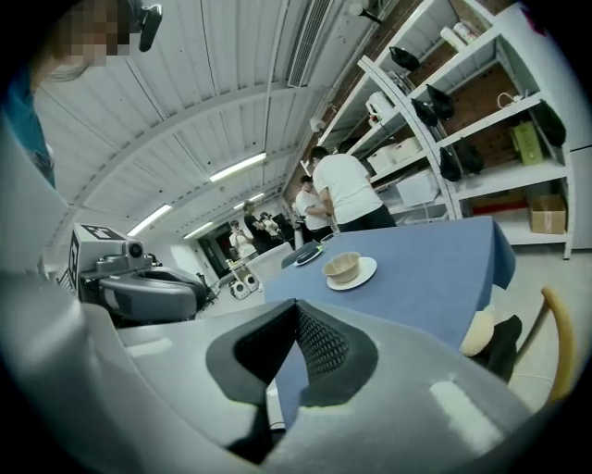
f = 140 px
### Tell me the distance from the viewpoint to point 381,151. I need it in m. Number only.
1.133

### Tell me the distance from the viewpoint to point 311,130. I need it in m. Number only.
2.543

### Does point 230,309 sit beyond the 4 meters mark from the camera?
Nope

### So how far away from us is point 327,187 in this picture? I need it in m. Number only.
1.150

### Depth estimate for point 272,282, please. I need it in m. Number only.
0.675

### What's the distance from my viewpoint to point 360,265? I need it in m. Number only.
0.396

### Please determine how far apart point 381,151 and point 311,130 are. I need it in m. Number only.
2.009

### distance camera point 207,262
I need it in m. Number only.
4.782

